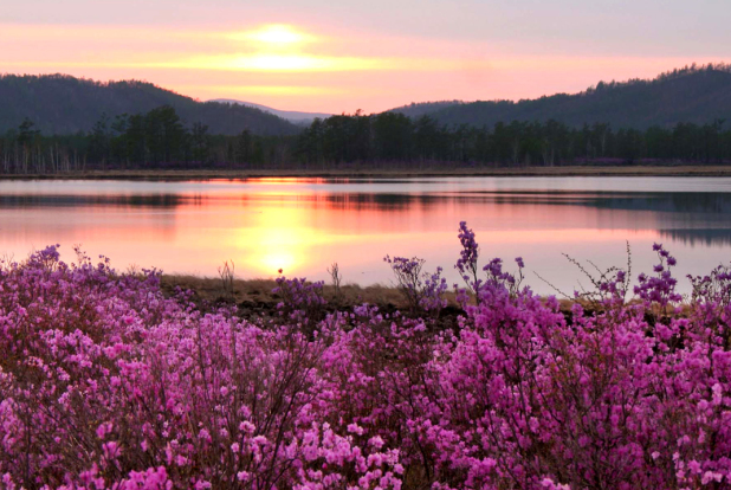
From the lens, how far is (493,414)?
6.07 meters

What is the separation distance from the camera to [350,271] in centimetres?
2610

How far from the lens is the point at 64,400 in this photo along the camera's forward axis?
5.23 meters

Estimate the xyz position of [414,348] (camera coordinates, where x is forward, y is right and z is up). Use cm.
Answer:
(914, 54, -116)

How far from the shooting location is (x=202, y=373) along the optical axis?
5.49 m

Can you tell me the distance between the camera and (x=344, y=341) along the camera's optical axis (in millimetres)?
9388

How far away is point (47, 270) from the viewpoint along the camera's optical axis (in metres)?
13.7

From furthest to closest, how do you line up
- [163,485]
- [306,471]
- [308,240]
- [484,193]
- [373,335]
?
[484,193]
[308,240]
[373,335]
[306,471]
[163,485]

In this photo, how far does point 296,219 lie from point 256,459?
139 ft

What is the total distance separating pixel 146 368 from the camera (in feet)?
17.3

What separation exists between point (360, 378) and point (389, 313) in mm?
8159

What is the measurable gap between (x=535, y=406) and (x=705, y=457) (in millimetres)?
1028

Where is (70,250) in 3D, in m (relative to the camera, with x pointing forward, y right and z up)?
(30.22, -11.30, -0.18)

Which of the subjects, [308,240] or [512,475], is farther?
[308,240]

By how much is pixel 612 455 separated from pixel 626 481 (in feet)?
0.54

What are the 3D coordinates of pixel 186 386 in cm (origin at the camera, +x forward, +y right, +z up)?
(559, -126, -100)

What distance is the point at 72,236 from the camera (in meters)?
36.0

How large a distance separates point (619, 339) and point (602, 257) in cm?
2510

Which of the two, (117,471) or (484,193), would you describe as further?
(484,193)

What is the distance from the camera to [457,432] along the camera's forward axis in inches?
260

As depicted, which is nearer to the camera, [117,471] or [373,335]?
[117,471]

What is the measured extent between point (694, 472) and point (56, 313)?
7858mm

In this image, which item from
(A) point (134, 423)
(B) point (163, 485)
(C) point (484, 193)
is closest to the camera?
(B) point (163, 485)
